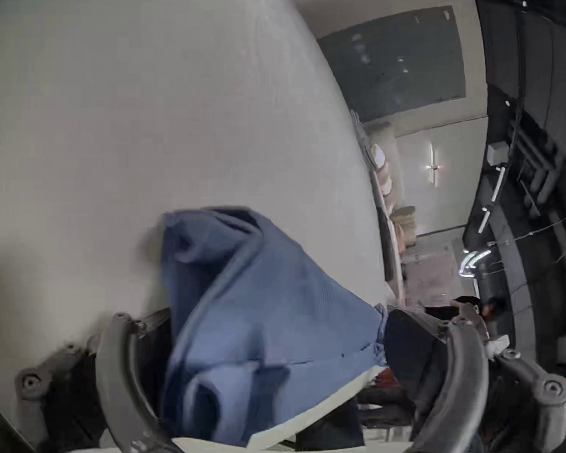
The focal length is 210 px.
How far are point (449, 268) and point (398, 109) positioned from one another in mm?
5644

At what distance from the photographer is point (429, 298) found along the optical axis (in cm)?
575.7

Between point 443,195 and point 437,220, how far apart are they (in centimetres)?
105.0

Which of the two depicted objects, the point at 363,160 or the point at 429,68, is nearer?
the point at 363,160

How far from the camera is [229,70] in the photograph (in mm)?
166

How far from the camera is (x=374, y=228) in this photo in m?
0.934

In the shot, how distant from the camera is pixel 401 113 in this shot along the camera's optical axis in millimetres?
2518

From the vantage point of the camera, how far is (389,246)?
6.202 feet

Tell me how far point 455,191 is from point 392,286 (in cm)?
310.0

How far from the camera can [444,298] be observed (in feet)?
17.392

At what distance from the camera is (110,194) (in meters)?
0.076

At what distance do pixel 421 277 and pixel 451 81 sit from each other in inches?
245.27

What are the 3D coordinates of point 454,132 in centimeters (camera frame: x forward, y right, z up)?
(248.7, 283.0, 154.6)

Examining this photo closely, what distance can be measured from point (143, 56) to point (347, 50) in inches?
114.34

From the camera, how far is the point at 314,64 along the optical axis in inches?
22.40

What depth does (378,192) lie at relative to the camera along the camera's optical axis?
2254 millimetres

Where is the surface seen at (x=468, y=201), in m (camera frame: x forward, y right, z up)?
(3.737, 4.447, 0.554)

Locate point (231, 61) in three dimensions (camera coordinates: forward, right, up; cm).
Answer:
(16.8, -5.6, 16.6)

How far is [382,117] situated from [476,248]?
14.858 feet

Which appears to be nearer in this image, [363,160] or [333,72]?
[363,160]

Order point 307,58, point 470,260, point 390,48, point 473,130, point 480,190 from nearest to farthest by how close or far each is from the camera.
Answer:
1. point 307,58
2. point 390,48
3. point 473,130
4. point 470,260
5. point 480,190

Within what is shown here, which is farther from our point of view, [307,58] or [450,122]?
[450,122]

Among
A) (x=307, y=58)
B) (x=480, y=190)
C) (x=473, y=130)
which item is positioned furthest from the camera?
(x=480, y=190)
